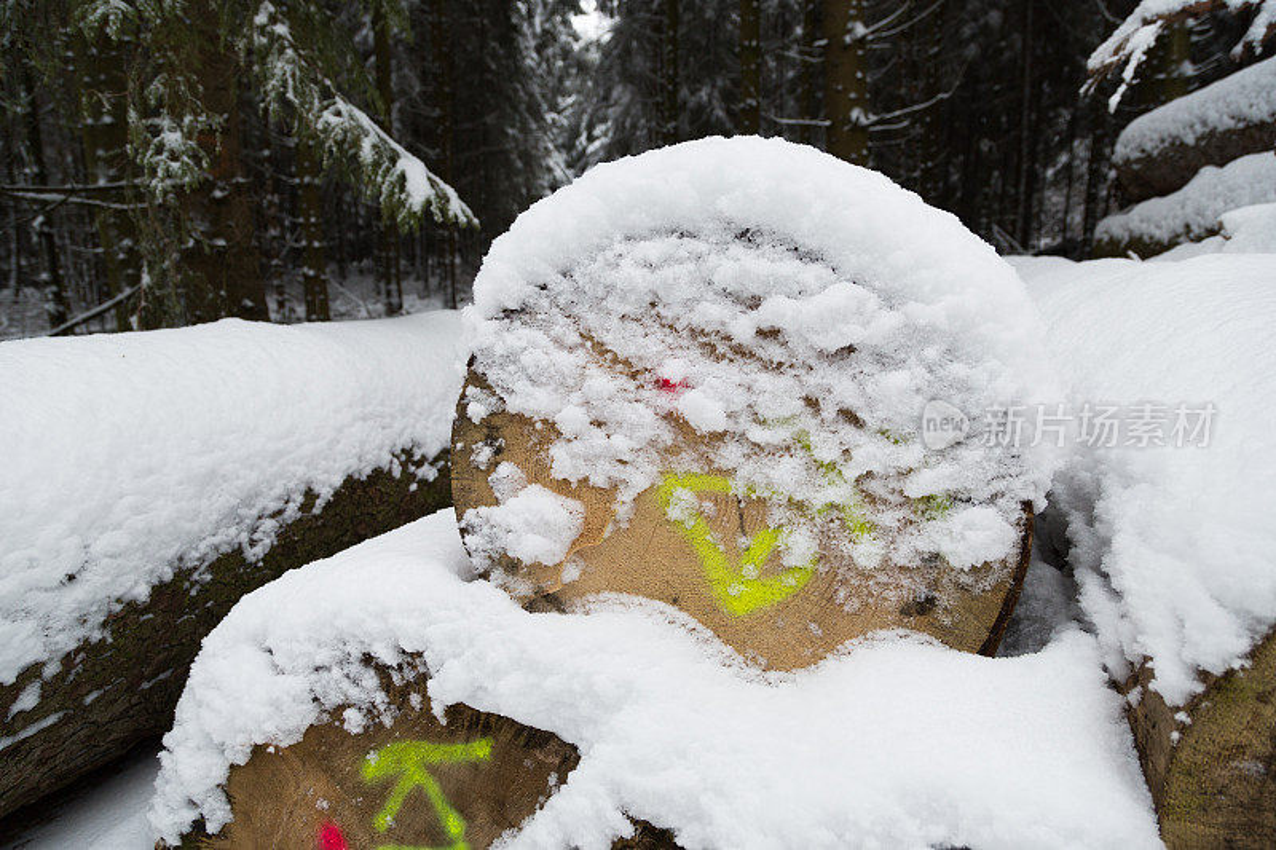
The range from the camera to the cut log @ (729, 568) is 64.6 centimetres.
